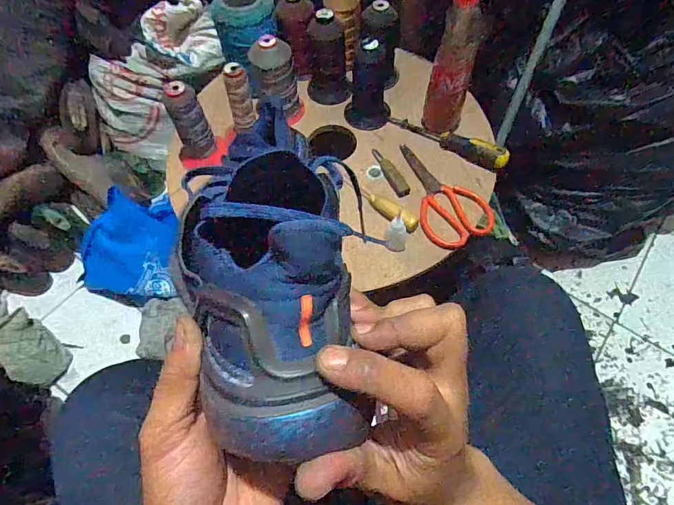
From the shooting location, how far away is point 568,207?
0.88 metres

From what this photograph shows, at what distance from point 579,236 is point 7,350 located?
115.6 centimetres

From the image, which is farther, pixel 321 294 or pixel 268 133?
pixel 268 133

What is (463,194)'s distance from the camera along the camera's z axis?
64.3 cm

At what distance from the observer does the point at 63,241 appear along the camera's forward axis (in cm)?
100.7

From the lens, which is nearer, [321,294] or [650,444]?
[321,294]

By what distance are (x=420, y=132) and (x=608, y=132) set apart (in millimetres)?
380

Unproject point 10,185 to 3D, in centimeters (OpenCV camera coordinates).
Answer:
(-68.5, -14.2, 92.3)

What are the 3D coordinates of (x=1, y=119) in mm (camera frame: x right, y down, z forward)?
(-667, -266, 875)

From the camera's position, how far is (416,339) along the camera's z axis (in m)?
0.21

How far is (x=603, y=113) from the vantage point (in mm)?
764

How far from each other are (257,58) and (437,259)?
40.3cm

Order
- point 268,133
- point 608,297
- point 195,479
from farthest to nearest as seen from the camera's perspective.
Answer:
1. point 608,297
2. point 268,133
3. point 195,479

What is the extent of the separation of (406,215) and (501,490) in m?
0.41

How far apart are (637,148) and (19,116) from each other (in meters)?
1.23

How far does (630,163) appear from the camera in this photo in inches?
31.42

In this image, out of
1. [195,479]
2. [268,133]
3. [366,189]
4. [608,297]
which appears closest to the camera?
[195,479]

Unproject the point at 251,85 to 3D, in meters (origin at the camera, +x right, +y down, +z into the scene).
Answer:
(-0.134, -0.264, 0.676)

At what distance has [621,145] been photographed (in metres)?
0.79

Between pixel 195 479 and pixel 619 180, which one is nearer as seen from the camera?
pixel 195 479

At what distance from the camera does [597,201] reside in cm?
85.7

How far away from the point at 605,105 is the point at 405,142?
0.39 metres

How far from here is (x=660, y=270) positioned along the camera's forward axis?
92.3 centimetres
